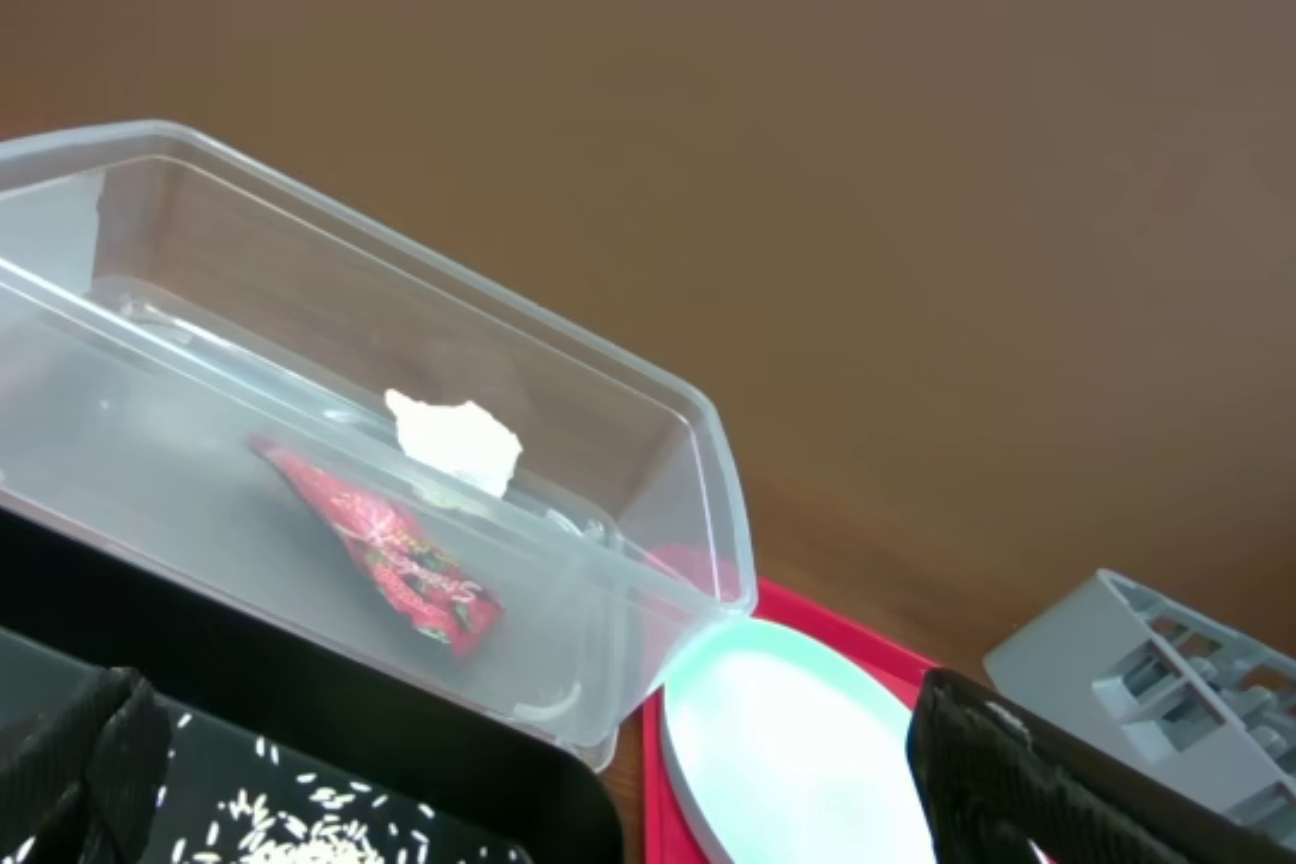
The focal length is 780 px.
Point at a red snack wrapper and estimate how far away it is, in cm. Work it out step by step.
Pixel: (433, 596)
Endpoints: (301, 459), (481, 639)
Span in the image = √((481 - 301)² + (639 - 459)²) = 255 px
Physical span ≈ 9.1 cm
Depth = focal length × physical span / span in the image = 780 × 9.1 / 255 = 27.8 cm
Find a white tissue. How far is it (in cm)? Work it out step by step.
Pixel: (454, 440)
Endpoints: (386, 404), (515, 464)
Span in the image = √((515 - 386)² + (464 - 404)²) = 142 px
Physical span ≈ 6.9 cm
Depth = focal length × physical span / span in the image = 780 × 6.9 / 142 = 37.9 cm
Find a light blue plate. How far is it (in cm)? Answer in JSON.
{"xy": [786, 728], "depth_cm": 38.2}
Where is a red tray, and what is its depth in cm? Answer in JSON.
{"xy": [898, 668], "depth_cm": 47.8}
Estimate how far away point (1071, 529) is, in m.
0.674
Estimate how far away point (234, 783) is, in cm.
24.1
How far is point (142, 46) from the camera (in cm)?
54.0
